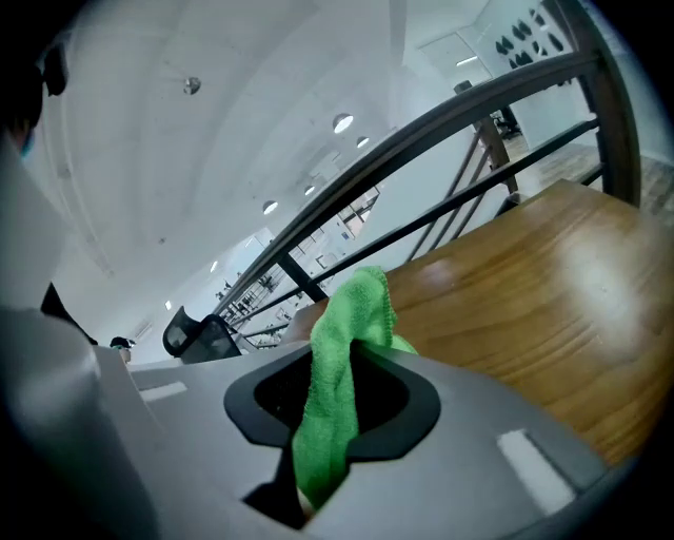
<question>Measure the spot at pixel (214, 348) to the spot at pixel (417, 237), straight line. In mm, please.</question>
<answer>approx. 2132 millimeters</answer>
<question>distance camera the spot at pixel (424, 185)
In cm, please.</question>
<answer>approx. 153.9 centimeters</answer>
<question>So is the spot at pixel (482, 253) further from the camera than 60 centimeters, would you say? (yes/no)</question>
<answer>no</answer>
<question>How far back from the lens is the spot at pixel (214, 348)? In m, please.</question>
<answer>approx. 0.650 meters</answer>
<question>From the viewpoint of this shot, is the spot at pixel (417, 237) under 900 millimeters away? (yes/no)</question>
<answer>no</answer>
